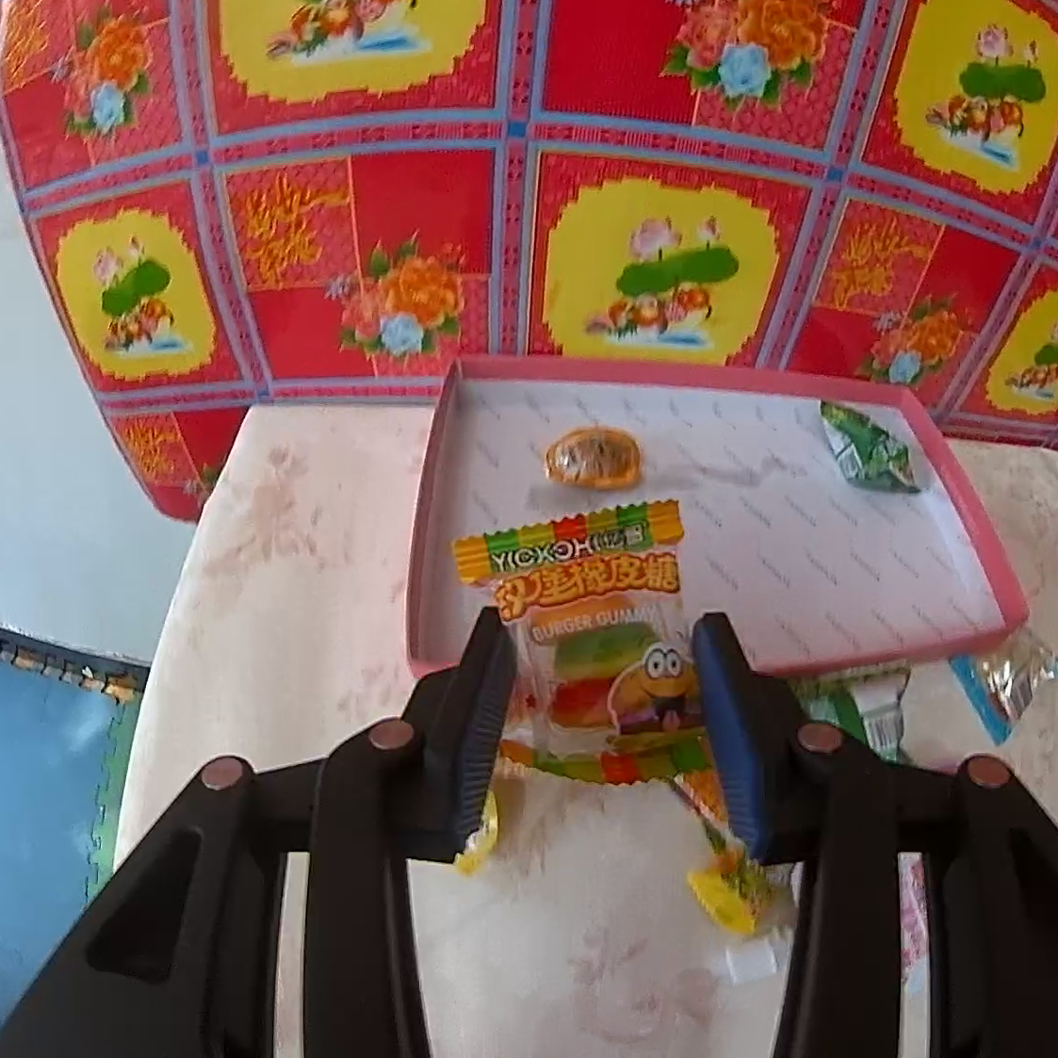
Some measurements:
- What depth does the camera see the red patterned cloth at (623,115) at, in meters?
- 0.209 m
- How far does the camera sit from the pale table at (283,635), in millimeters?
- 207 mm
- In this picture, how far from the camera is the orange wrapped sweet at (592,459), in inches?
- 10.6 in
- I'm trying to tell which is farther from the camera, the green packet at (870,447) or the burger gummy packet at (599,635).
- the green packet
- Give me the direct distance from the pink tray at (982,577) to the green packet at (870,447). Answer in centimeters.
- 9.6 cm
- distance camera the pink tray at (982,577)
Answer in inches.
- 10.1 in
